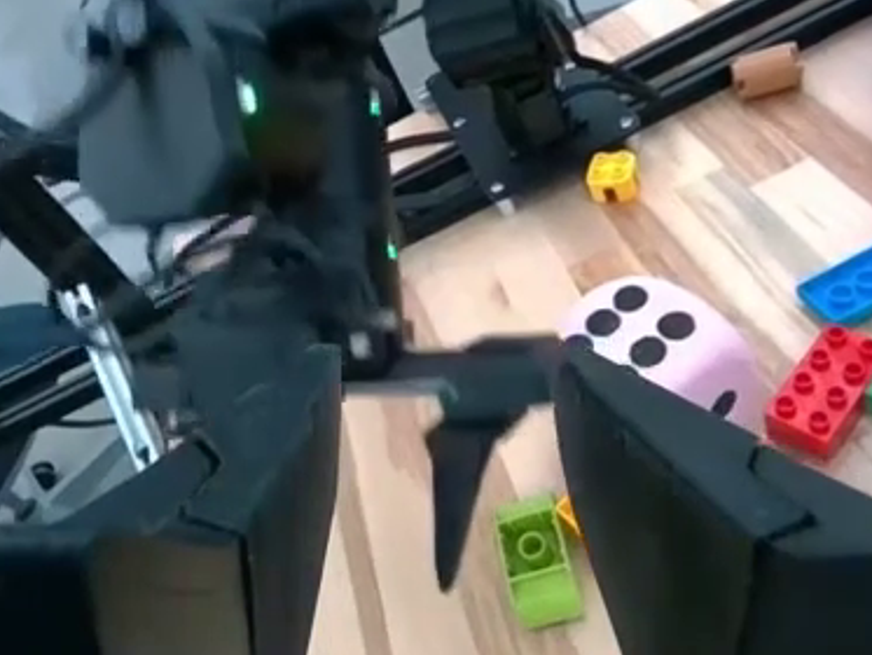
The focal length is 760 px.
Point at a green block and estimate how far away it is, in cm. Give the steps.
Position in the image: (531, 543)
Edge pixels: (506, 570), (567, 555)
Size in the image = √((567 − 506)² + (570 − 555)²) = 63 px
True size ≈ 3.2 cm
Depth = focal length × true size ÷ size in the image = 760 × 3.2 ÷ 63 = 38.6 cm
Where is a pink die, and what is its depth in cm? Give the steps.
Position in the image: (641, 321)
Edge pixels: (585, 295), (761, 382)
Size in the image = √((761 − 585)² + (382 − 295)²) = 196 px
True size ≈ 9.2 cm
Depth = focal length × true size ÷ size in the image = 760 × 9.2 ÷ 196 = 35.7 cm
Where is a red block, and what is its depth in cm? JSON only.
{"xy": [812, 415], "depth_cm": 36.2}
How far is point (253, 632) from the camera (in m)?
0.062
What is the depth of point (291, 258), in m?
0.269
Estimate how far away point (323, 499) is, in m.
0.091
